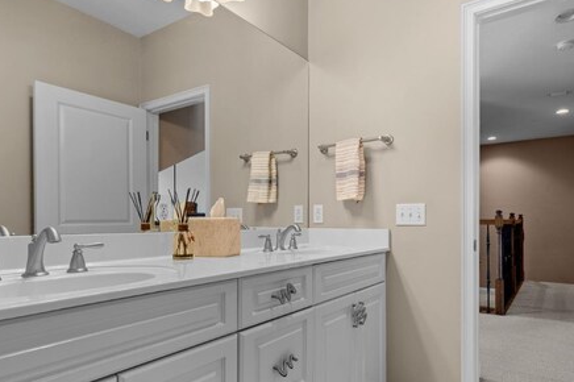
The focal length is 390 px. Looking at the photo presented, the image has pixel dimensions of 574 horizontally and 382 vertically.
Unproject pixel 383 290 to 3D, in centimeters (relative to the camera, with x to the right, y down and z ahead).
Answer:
(50, 51, 194)

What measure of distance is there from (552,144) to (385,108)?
248 inches

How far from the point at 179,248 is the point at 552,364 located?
2.54 m

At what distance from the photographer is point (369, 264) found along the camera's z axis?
1.81 meters

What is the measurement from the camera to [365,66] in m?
2.14

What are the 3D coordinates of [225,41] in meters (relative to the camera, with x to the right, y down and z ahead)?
(-0.29, -0.72, 2.01)

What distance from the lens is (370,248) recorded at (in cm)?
200

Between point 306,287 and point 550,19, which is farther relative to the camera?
point 550,19

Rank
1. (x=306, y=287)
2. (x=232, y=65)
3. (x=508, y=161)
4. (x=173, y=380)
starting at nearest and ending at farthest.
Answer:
(x=173, y=380), (x=306, y=287), (x=232, y=65), (x=508, y=161)

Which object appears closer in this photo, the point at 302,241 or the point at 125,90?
the point at 125,90

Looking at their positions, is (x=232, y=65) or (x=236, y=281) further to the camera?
(x=232, y=65)

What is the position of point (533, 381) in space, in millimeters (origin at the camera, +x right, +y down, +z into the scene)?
(1490, 1148, 2162)

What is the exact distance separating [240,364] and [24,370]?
1.79 feet

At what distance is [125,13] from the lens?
157 centimetres

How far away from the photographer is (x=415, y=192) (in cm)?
191

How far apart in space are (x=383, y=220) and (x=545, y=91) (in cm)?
388

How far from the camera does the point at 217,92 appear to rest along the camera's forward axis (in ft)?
6.49

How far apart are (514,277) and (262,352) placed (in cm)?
468

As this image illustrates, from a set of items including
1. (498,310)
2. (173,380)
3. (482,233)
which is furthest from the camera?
(482,233)

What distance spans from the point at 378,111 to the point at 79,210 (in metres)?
1.45

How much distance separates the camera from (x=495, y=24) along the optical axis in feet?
9.99

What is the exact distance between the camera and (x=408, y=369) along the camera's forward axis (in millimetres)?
1875

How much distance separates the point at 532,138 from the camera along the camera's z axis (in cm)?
684
